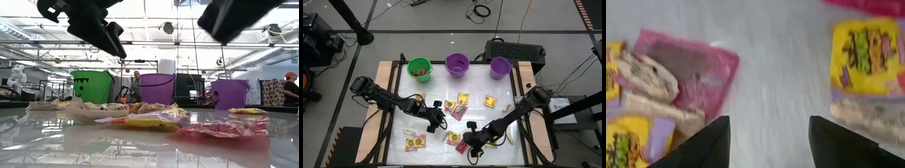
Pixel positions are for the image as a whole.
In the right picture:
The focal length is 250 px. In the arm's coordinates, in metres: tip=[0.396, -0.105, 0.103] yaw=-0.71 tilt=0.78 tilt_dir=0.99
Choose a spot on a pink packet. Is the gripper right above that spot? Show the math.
Pink packet: at (688, 69)
Going straight down, the gripper lands at: (777, 162)
Offset right in the image ≈ -0.079 m
Offset up in the image ≈ 0.086 m
Image right, in the arm's axes = (cos(yaw), sin(yaw)) = (cos(-0.71), sin(-0.71)) = (0.758, -0.652)
Image up, in the arm's axes = (-sin(yaw), cos(yaw)) = (0.652, 0.758)
Move = offset right × image right + offset up × image up = -0.079 × (0.758, -0.652) + 0.086 × (0.652, 0.758) = (-0.004, 0.117) m
New position = tip + move = (0.396, -0.105) + (-0.004, 0.117) = (0.392, 0.012) m
Length of the move = √((-0.004)² + 0.117²) = 0.117 m
Lined up (within 0.02 m)? 0.117 ≥ 0.02, so no
